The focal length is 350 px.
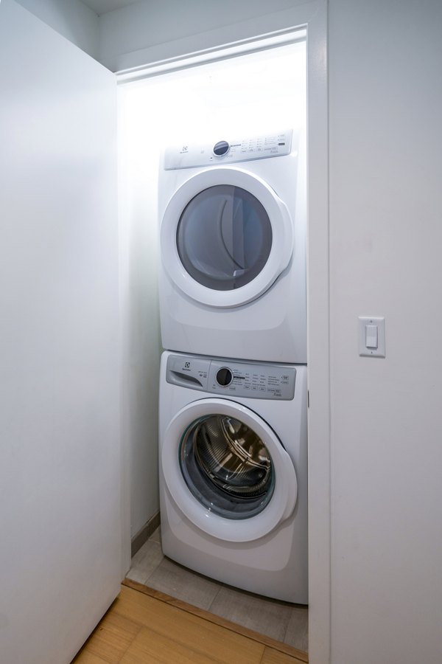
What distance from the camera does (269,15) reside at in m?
1.09

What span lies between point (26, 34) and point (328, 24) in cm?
84

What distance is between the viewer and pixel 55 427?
1.07 metres

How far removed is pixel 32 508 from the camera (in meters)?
0.99

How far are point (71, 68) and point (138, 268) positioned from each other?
0.76 meters

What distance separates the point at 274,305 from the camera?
1276 mm

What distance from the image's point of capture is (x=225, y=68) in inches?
50.0

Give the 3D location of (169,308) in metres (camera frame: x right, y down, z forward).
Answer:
(-0.22, -0.10, 1.47)

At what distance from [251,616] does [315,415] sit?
91cm

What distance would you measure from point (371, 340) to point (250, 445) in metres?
0.71

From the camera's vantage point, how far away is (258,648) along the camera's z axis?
1.27m

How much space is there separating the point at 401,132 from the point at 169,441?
1.33 m

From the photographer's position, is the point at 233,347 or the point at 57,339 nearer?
the point at 57,339

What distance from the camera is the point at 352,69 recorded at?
101 centimetres

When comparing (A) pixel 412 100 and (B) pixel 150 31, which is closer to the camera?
(A) pixel 412 100

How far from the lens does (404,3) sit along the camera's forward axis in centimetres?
96

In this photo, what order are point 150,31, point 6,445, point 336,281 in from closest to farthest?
point 6,445 < point 336,281 < point 150,31

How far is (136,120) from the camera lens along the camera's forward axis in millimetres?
1628

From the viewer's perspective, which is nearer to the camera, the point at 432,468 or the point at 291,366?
the point at 432,468

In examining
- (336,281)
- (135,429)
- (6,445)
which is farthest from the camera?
(135,429)

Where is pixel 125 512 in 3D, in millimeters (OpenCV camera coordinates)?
(-414, 783, 1526)

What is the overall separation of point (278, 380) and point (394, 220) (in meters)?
0.64

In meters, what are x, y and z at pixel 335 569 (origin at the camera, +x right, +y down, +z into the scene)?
(0.37, 0.76, 1.13)
